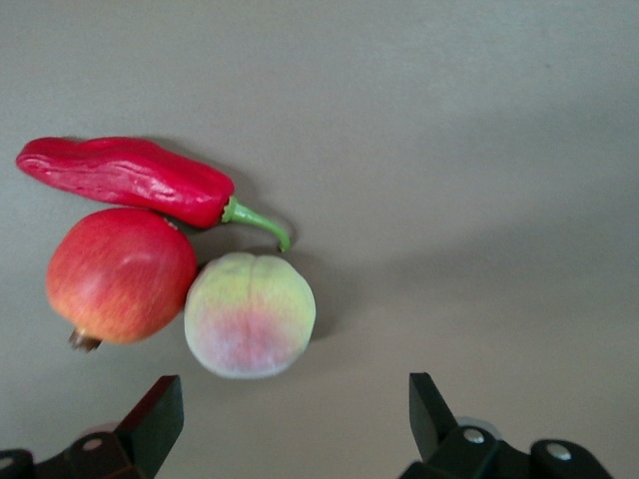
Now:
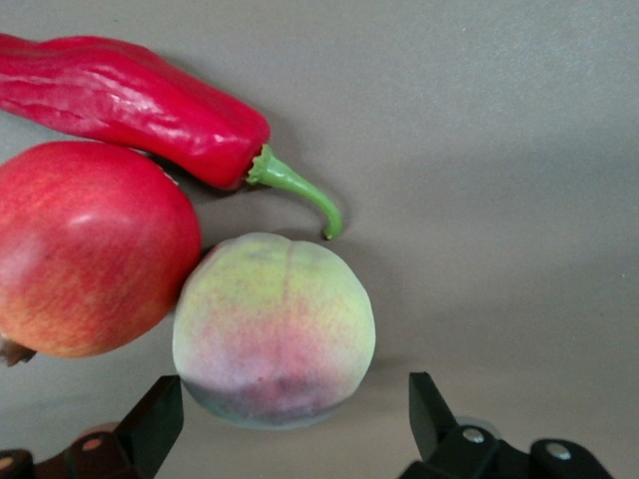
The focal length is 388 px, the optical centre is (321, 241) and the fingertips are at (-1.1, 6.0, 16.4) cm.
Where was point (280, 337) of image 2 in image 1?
[248, 320]
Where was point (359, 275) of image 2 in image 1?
[305, 273]
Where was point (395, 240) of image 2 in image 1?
[329, 247]
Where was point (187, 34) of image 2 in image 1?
[172, 123]
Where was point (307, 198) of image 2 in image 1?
[263, 227]
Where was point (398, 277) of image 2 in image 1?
[334, 271]
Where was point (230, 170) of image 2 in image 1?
[209, 216]
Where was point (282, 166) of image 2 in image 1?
[244, 209]
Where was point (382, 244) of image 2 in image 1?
[321, 250]
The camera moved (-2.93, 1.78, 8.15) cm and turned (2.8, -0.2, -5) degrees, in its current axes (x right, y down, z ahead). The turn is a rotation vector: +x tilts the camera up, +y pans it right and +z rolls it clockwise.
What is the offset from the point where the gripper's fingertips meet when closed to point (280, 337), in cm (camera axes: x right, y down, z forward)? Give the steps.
In image 1: (248, 320)
Lens distortion: small
With the camera's turn undone = (248, 320) rotated by (-2.8, 0.2, 5) degrees = (241, 333)
Parallax in x = 241 - 280 = -39 px
Pixels from centre = 241 - 321 = -80 px
Depth = (focal length * move right - pixels from centre * move ahead) / parallax = (388 * (-2.93) - (-80) * 8.15) / (-39) = (-1136.84 - (-652)) / (-39) = -484.84 / (-39) = 12.4 cm
Right of the camera = (x - centre x) * depth / focal length = (280 - 321) * 12.4 / 388 = -1.3 cm
Down from the camera = (y - centre y) * depth / focal length = (337 - 241) * 12.4 / 388 = 3.1 cm
From the fingertips = (right, down, depth) - fingertips = (-1.3, 3.1, 12.4) - (-1.1, 6.0, 16.4) = (-0.2, -2.9, -4.0) cm
Between the fingers? no
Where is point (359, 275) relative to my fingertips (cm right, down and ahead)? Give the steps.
In image 1: (305, 273)
Lens distortion: small
With the camera's turn undone = (305, 273) rotated by (-2.8, 0.2, 5) degrees = (303, 291)
Parallax in x = 303 - 359 = -56 px
Pixels from centre = 303 - 321 = -18 px
Depth = (focal length * move right - pixels from centre * move ahead) / parallax = (388 * (-2.93) - (-18) * 8.15) / (-56) = (-1136.84 - (-146.7)) / (-56) = -990.14 / (-56) = 17.7 cm
Right of the camera = (x - centre x) * depth / focal length = (359 - 321) * 17.7 / 388 = 1.7 cm
Down from the camera = (y - centre y) * depth / focal length = (275 - 241) * 17.7 / 388 = 1.6 cm
From the fingertips = (right, down, depth) - fingertips = (1.7, 1.6, 17.7) - (-1.1, 6.0, 16.4) = (2.8, -4.4, 1.3) cm
Between the fingers? no
